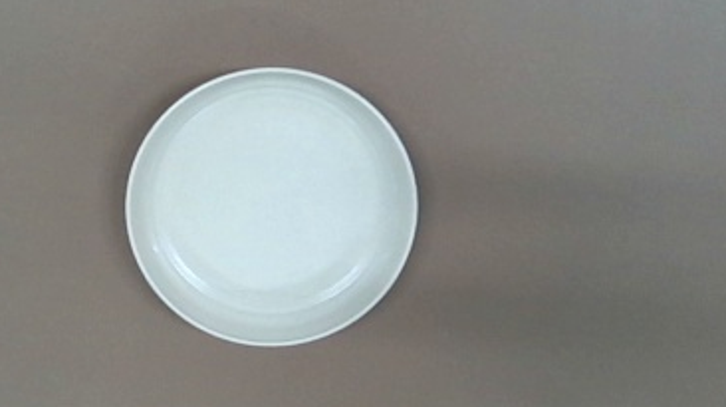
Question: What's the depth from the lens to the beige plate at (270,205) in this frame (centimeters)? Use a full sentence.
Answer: Measured from the camera, the beige plate at (270,205) is 54.3 cm away.

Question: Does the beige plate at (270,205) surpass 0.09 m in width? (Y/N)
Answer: Y

